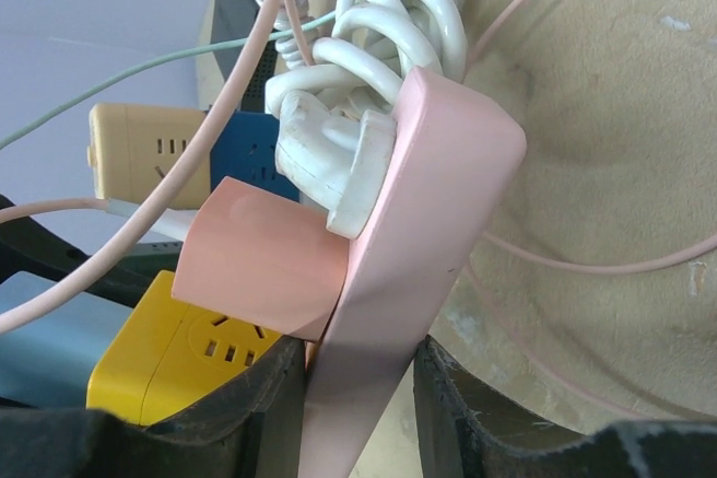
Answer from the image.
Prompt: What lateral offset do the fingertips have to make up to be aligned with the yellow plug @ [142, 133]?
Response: Roughly 11.8 centimetres left.

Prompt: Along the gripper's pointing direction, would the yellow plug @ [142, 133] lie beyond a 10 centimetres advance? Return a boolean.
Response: true

